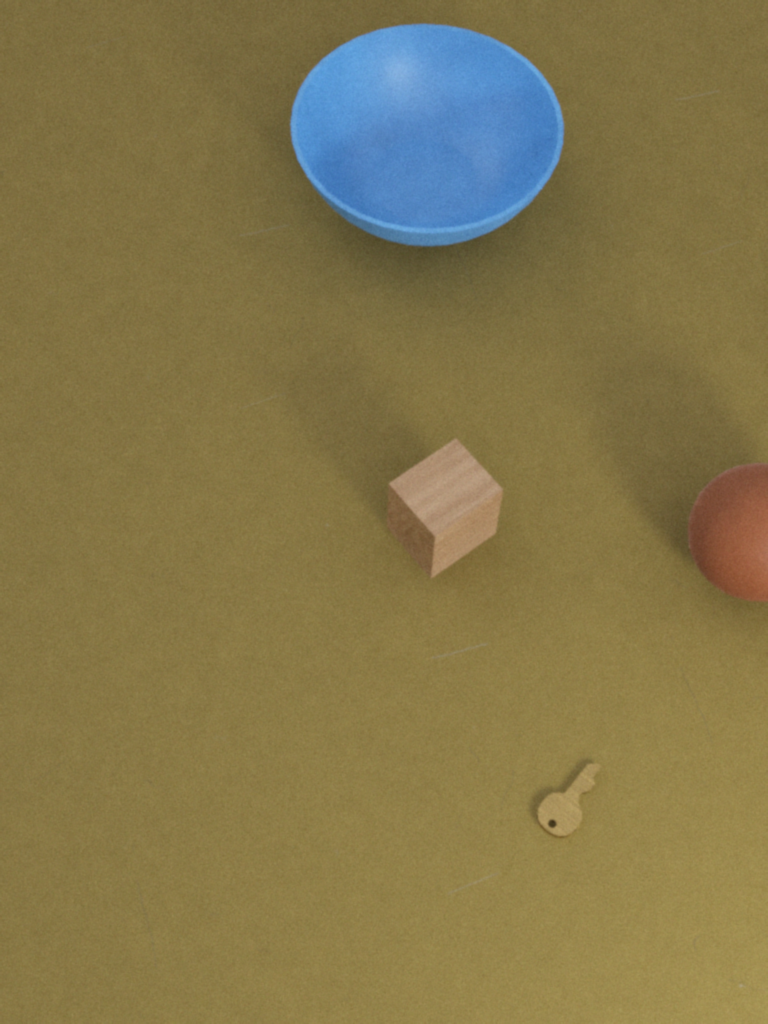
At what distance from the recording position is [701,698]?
2.380 ft

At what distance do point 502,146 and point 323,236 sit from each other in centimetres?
11.7

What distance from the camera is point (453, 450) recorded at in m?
0.73

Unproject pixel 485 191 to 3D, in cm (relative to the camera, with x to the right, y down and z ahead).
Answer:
(5.8, -18.2, 86.2)

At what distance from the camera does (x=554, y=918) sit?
676 millimetres

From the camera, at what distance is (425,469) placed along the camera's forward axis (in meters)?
0.73

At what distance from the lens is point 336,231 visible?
2.798 ft

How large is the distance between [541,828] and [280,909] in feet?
0.41

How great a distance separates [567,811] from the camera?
0.69m

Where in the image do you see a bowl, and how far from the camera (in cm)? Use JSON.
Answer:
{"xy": [426, 133], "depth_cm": 88.1}

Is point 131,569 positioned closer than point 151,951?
No

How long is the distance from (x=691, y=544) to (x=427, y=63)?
332 mm

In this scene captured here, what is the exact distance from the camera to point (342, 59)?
852 millimetres

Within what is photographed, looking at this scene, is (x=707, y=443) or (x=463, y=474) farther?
(x=707, y=443)

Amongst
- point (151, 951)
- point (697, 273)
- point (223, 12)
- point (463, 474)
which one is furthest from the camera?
point (223, 12)

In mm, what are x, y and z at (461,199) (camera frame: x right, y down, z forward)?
(44, -177, 860)

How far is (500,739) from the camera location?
71.4 centimetres

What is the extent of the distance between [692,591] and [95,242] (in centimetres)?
37.9

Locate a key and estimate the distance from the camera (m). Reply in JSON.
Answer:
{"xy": [566, 805], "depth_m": 0.696}
